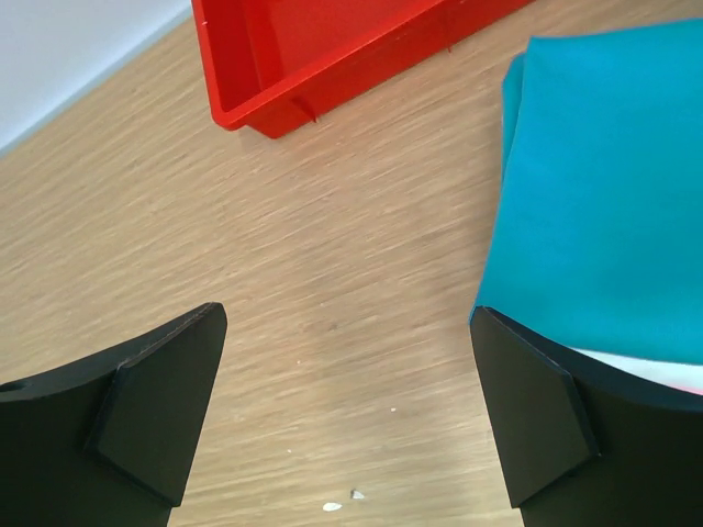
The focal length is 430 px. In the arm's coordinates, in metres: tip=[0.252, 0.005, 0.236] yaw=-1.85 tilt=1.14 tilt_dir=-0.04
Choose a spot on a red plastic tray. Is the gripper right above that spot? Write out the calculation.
Red plastic tray: pixel (283, 60)
Going straight down, the gripper lands at: (474, 338)
Offset right in the picture ≈ -0.191 m
Offset up in the picture ≈ 0.306 m
Picture right, in the arm's axes = (cos(yaw), sin(yaw)) = (cos(-1.85), sin(-1.85)) = (-0.276, -0.961)
Picture up, in the arm's axes = (-sin(yaw), cos(yaw)) = (0.961, -0.276)
Move = offset right * picture right + offset up * picture up = -0.191 * (-0.276, -0.961) + 0.306 * (0.961, -0.276) = (0.347, 0.099) m
Goal = tip + move = (0.252, 0.005) + (0.347, 0.099) = (0.599, 0.104) m
Distance to move = sqrt(0.347^2 + 0.099^2) = 0.361 m
Lined up (within 0.02 m)? 0.361 >= 0.02, so no
